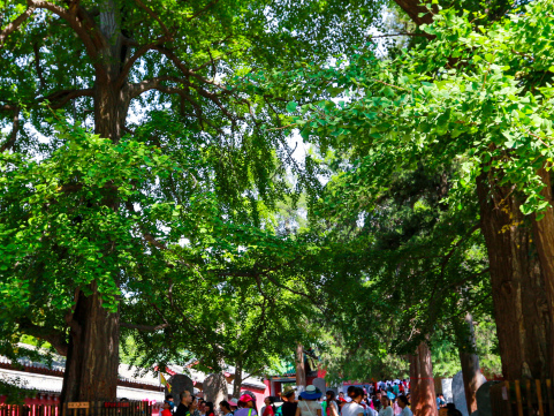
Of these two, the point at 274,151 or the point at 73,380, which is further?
the point at 274,151

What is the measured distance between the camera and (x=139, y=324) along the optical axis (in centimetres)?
1334

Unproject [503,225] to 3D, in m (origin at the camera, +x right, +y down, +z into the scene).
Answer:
(3.94, 0.34, 10.42)

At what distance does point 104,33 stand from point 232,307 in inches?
279

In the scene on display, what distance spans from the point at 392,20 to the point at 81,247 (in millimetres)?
20282

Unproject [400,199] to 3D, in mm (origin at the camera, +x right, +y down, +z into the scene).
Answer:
(3790, -184, 18395)

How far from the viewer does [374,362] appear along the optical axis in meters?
31.2

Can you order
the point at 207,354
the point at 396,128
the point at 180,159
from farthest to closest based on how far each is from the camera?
the point at 207,354
the point at 180,159
the point at 396,128

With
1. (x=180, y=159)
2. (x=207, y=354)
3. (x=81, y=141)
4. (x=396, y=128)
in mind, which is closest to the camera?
(x=396, y=128)

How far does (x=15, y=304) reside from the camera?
8.45 meters

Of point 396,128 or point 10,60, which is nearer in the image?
point 396,128

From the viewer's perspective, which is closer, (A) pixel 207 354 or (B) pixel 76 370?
(B) pixel 76 370

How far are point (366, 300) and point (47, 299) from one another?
7.12 meters

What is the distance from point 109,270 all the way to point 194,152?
12.5 feet

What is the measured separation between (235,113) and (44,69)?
18.9 feet

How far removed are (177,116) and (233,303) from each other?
5.09m

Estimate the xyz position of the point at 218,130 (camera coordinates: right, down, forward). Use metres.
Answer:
(-1.44, -1.81, 14.04)

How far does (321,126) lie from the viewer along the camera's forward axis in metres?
7.65

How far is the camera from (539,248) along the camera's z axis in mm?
8748

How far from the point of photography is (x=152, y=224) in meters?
9.99

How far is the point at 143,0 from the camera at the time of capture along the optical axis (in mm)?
11664

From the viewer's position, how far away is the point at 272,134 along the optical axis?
12959 mm

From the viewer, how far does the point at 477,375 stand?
18.1 m
